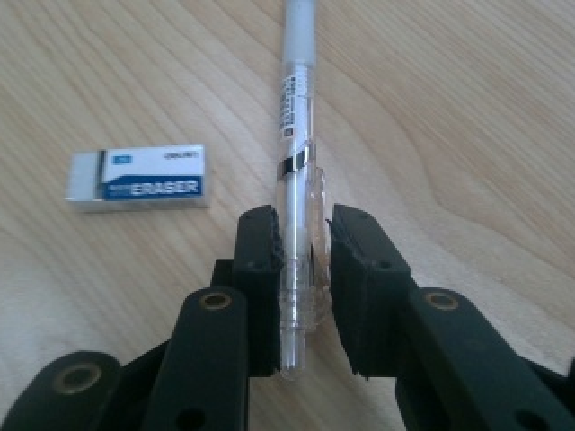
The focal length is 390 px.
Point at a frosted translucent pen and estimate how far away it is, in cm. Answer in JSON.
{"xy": [297, 171], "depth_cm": 10.0}
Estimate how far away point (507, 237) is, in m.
0.120
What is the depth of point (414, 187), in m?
0.127
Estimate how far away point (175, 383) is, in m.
0.051
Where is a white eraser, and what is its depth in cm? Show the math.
Position in the image: (153, 176)
Edge pixels: (70, 182), (208, 174)
Size in pixels = √((208 - 70)² + (182 - 174)²) = 138 px
Real size ≈ 4.3 cm
Distance from the camera = focal length · real size / size in pixels = 390 · 4.3 / 138 = 12.2 cm
